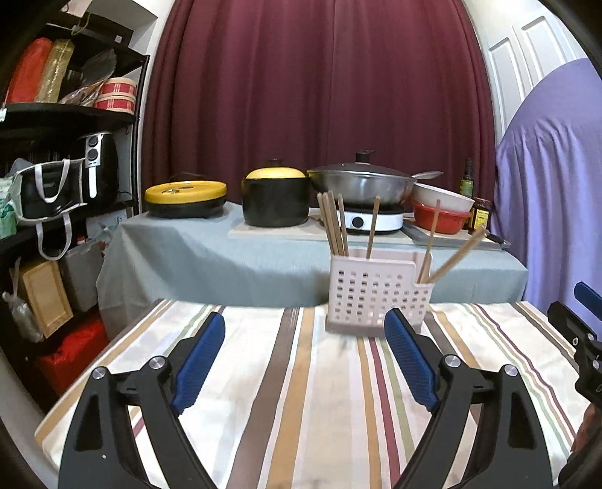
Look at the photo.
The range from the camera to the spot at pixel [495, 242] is 57 cm.
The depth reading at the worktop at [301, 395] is 26 cm.
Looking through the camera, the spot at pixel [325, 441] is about 19 cm away.
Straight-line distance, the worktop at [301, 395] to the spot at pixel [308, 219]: 58 cm.
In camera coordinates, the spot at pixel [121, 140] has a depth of 73 cm.
